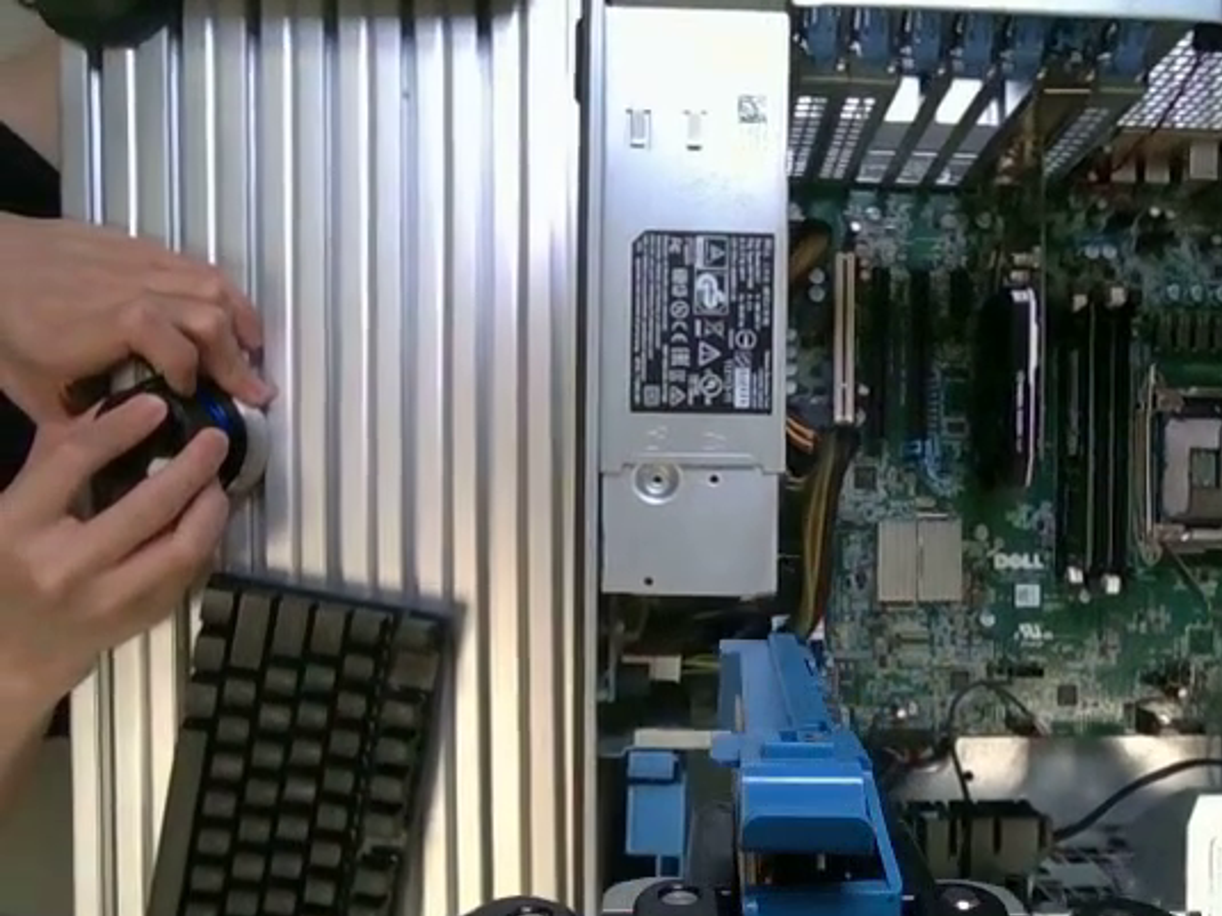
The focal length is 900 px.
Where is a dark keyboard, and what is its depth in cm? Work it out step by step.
Position in the image: (288, 802)
Endpoints: (162, 832), (398, 875)
Apparent span = sqrt((398 - 162)^2 + (875 - 832)^2) = 240 px
Actual span ≈ 12.1 cm
Depth = focal length * actual span / apparent span = 900 * 12.1 / 240 = 45.4 cm
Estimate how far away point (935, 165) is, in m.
0.445
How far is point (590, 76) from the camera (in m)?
0.313
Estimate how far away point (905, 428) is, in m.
0.474
